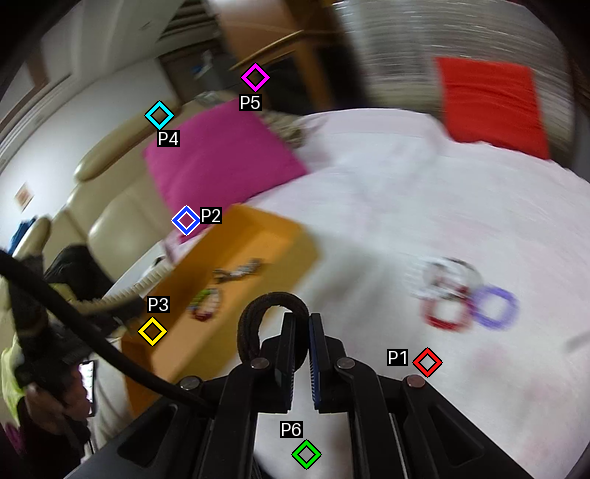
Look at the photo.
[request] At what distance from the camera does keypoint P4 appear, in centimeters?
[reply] 62.6cm.
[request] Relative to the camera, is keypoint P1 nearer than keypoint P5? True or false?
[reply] True.
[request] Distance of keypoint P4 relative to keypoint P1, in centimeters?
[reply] 104.6cm.
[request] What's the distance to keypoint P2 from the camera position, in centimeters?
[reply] 52.9cm.
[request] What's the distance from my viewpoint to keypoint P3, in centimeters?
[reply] 36.5cm.
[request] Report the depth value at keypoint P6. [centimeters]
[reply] 16.6cm.
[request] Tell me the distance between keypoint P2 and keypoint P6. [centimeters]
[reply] 55.6cm.
